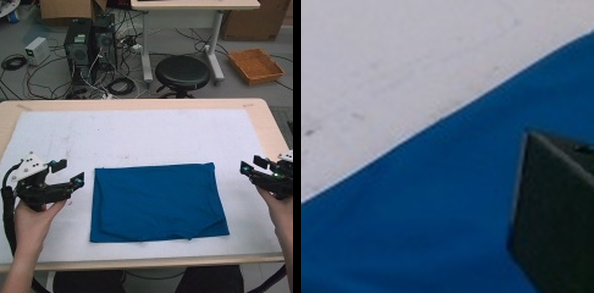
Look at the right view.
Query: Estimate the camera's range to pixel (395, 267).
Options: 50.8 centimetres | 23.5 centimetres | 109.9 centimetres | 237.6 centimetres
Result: 23.5 centimetres
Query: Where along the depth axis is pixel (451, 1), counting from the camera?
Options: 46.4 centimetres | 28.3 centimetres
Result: 46.4 centimetres
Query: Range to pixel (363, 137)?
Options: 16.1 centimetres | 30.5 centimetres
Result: 30.5 centimetres
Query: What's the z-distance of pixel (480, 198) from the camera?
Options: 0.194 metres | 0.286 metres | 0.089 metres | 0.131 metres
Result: 0.286 metres
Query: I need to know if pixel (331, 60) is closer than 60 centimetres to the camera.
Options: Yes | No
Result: Yes
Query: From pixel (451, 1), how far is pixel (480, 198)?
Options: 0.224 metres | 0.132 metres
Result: 0.224 metres
